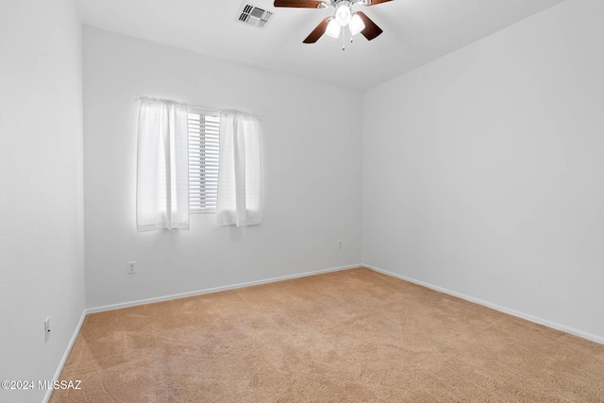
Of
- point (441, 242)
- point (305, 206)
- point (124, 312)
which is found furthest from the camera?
point (305, 206)

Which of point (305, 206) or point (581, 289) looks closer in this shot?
point (581, 289)

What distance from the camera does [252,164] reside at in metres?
3.83

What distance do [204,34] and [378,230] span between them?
3.48m

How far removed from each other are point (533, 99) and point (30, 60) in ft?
12.6

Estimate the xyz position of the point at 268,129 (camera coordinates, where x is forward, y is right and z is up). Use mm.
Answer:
(4004, -458, 981)

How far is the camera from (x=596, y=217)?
7.99 ft

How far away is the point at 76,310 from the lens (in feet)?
8.36

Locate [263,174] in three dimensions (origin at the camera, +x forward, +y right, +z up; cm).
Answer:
(398, -52, 37)

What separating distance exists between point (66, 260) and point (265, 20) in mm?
2705

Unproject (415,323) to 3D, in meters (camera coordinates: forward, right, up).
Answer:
(2.75, 1.07, -1.14)

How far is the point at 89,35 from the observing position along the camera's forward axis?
2.96 meters

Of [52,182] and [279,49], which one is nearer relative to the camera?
[52,182]

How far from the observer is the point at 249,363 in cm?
207

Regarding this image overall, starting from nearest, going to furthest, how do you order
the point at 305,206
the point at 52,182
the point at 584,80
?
the point at 52,182
the point at 584,80
the point at 305,206

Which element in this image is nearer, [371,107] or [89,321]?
[89,321]

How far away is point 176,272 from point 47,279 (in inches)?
67.7

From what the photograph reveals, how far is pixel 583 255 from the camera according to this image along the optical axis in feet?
8.23

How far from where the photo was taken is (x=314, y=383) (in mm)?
1852

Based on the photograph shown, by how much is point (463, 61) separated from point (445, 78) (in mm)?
254

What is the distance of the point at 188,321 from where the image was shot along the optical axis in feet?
9.15

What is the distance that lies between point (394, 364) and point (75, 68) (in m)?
3.56

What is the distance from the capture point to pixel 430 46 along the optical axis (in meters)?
3.38
